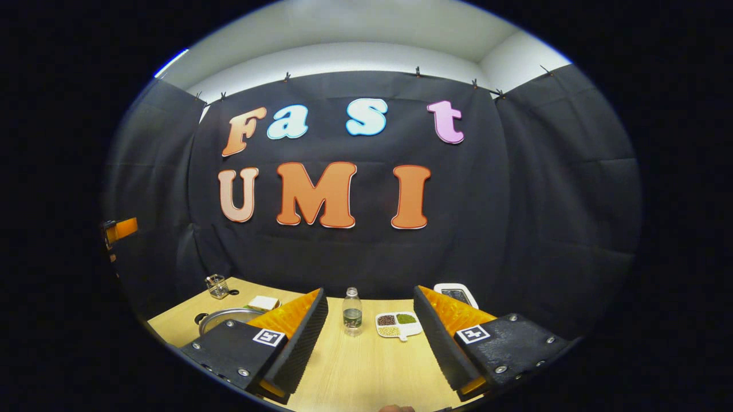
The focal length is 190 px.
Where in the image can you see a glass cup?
(216, 286)

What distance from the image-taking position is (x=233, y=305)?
52.0cm

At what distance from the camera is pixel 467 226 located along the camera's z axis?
77.2 cm

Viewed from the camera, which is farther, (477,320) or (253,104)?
(253,104)

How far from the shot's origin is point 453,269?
0.781m

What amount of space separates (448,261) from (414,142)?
2.117ft

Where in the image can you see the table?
(366, 366)

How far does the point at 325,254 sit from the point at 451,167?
0.729m

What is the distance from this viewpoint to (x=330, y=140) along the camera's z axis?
0.764m

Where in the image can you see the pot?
(226, 316)

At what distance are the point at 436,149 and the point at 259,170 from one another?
0.858 m

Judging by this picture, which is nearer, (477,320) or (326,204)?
(477,320)

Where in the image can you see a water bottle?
(352, 312)

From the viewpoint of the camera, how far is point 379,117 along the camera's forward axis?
0.752 meters

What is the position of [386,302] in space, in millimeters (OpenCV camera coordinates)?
(81, 438, 680)

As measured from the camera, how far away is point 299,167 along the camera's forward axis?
0.761m

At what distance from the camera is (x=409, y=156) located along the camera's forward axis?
0.767m

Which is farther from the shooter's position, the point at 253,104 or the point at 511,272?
the point at 253,104

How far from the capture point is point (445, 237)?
2.550 feet

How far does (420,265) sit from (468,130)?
80.2 cm

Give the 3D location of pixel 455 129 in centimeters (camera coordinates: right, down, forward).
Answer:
(44.3, -46.0, 76.0)
